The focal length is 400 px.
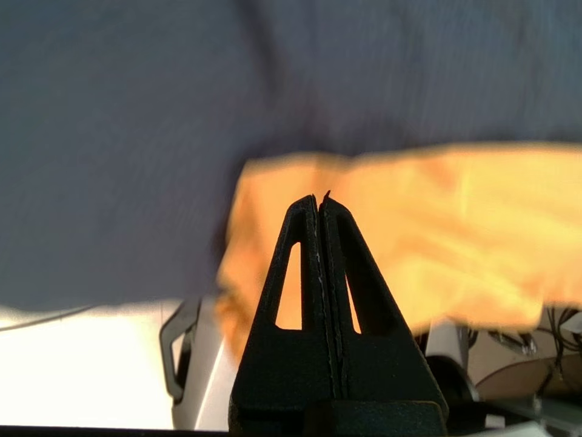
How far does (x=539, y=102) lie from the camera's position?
201mm

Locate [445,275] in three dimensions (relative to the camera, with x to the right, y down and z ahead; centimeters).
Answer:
(8.1, 3.0, 20.7)

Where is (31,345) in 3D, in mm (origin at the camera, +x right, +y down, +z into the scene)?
(-572, 280, 843)

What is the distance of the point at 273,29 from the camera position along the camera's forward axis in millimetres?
154

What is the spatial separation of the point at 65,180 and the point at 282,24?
0.105 meters

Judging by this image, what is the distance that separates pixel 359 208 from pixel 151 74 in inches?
4.13

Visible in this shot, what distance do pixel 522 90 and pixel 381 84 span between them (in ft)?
0.252

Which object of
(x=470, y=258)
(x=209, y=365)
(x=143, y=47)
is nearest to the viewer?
(x=143, y=47)

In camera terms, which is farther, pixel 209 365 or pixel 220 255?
pixel 209 365

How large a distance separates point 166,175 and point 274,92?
0.184ft

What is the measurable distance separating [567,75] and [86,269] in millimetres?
249

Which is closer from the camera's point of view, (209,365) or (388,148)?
(388,148)

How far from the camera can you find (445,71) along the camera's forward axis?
0.593 feet

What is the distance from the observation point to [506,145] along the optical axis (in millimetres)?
205

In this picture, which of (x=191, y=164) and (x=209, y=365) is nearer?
(x=191, y=164)

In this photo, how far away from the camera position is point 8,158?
0.145 meters

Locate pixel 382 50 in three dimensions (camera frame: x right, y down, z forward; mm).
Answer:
(39, -72, 169)

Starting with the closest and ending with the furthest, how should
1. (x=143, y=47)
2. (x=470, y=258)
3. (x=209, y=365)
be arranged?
(x=143, y=47), (x=470, y=258), (x=209, y=365)

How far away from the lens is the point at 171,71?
148 millimetres

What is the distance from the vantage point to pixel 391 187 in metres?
0.187

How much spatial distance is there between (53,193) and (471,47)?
19.0 centimetres

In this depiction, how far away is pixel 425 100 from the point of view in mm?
183

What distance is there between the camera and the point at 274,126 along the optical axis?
0.547 ft
